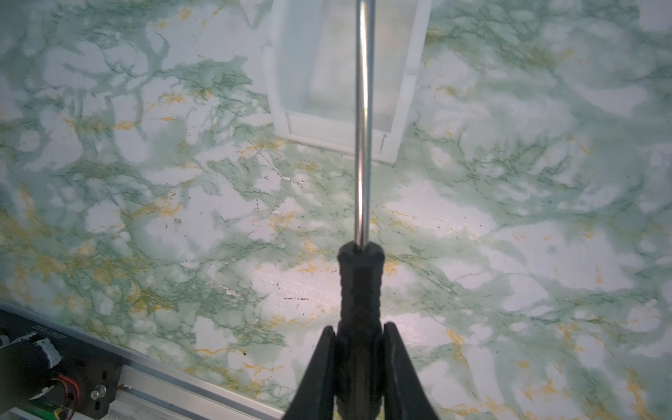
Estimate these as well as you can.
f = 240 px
Input: camera to point <508, 94> distance pls
Answer in meters. No need to be exact.
Output: about 0.24 metres
Input: Can you measure point <235, 146> to point <462, 65> in meters? No need to be exact.
Output: about 0.26 metres
Input: Point <615, 157> from point <193, 169>, distance in meters? No need to be exact.
Output: about 0.44 metres
Input: Let me know the depth of point <510, 146>. Answer in meters. No need to be exact.
Output: about 0.24 metres
Input: Quick one: depth of point <235, 146> in meters? No need to be exact.
Output: about 0.27 metres
Input: In this picture, how far from the camera is point <462, 65> in meters? No need to be exact.
Output: about 0.24 metres
